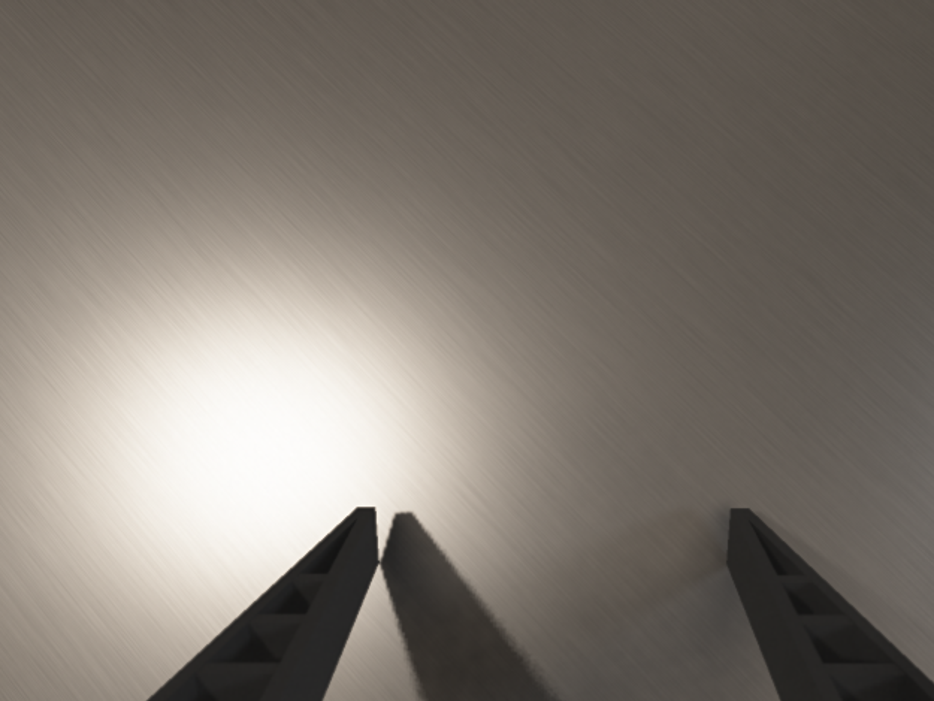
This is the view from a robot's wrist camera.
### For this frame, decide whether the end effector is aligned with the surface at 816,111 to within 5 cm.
nope

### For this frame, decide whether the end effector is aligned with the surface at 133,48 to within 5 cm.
nope

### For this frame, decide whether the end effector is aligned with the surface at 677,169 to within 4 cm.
nope

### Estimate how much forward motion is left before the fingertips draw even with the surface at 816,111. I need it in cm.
4.5 cm

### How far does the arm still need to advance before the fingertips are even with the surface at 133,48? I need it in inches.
2.4 in

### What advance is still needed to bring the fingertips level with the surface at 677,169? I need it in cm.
4.0 cm

